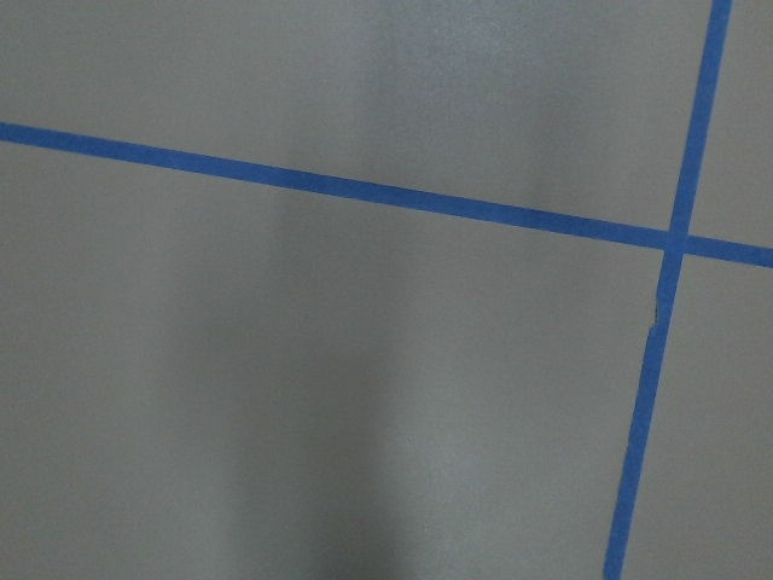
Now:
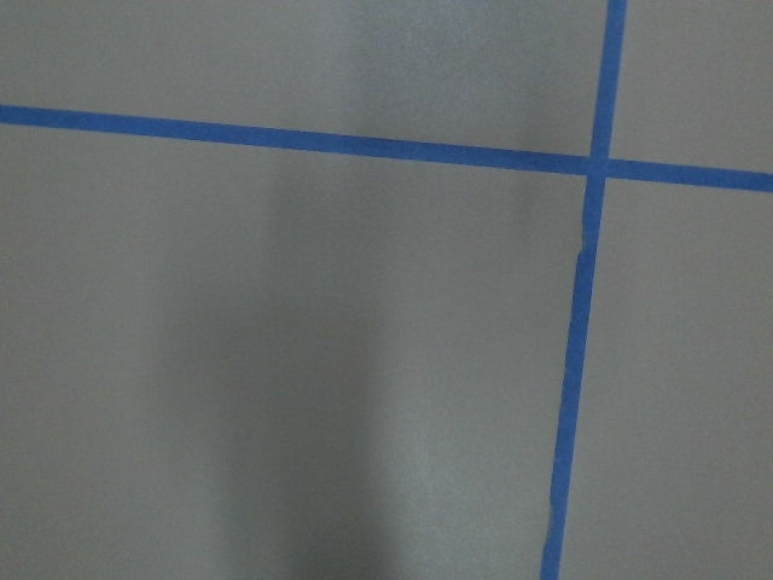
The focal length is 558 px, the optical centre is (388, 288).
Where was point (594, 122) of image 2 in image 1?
[676, 197]
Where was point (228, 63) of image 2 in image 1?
[311, 110]
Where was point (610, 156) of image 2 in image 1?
[691, 232]
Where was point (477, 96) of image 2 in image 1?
[559, 161]
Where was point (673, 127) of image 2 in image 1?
[754, 208]
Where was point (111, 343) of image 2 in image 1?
[170, 382]
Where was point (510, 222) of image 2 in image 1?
[583, 291]
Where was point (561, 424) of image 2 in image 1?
[618, 498]
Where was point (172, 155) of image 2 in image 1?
[246, 197]
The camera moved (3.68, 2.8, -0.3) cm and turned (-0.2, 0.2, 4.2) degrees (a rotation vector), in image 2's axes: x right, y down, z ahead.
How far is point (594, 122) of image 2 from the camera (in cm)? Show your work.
Same point in image 1: (676, 197)
Lens distortion: small
Without the rotation = (676, 197) rotated by (0.2, -0.2, -4.2) degrees = (666, 174)
Parallax in x = 666 - 594 = 72 px
Pixels from centre = 666 - 388 = 278 px
Depth = (focal length * move right - pixels from centre * move ahead) / parallax = (558 * 3.68 - 278 * (-0.3)) / 72 = (2053.44 - (-83.4)) / 72 = 2136.84 / 72 = 29.7 cm
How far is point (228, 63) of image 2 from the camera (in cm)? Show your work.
Same point in image 1: (311, 110)
Lens distortion: small
Without the rotation = (311, 110) rotated by (0.2, -0.2, -4.2) degrees = (296, 114)
Parallax in x = 296 - 228 = 68 px
Pixels from centre = 296 - 388 = -92 px
Depth = (focal length * move right - pixels from centre * move ahead) / parallax = (558 * 3.68 - (-92) * (-0.3)) / 68 = (2053.44 - 27.6) / 68 = 2025.84 / 68 = 29.8 cm
